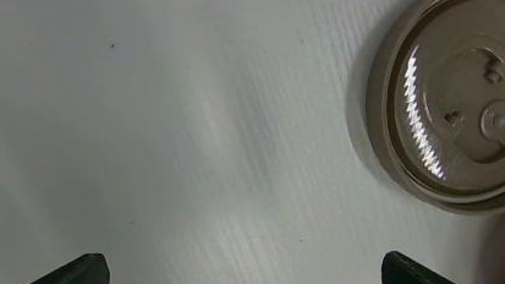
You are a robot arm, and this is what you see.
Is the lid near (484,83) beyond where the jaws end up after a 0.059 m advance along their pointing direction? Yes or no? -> Yes.
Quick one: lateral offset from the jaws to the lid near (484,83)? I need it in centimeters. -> Right 12.1 cm.
